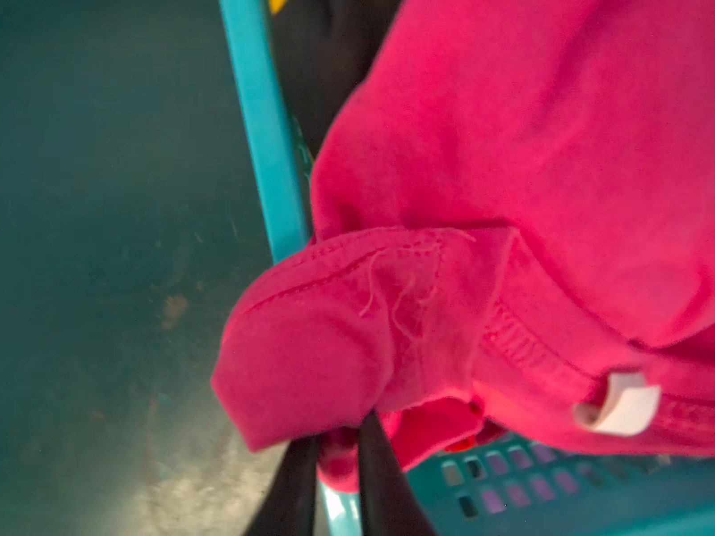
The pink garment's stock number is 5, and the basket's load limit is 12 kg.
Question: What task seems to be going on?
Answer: The gripper seems to be moving a pink garment into or out of a teal basket.

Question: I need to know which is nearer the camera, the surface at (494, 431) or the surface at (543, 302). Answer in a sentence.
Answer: The surface at (543, 302) is the nearer one.

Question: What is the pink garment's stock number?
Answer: The pink garment's stock number is 5.

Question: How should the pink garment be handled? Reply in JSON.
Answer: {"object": "pink garment", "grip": "pinch a fold of fabric firmly", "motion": "lift slowly", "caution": "avoid snagging loose threads"}

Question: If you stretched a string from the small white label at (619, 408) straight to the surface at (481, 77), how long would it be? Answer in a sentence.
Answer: They're about 11.3 centimetres apart.

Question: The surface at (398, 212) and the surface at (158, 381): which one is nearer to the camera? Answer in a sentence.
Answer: It looks like the surface at (398, 212) is nearer.

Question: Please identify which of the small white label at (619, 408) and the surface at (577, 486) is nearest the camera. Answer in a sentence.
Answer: The small white label at (619, 408) sits closer.

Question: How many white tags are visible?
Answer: Just one

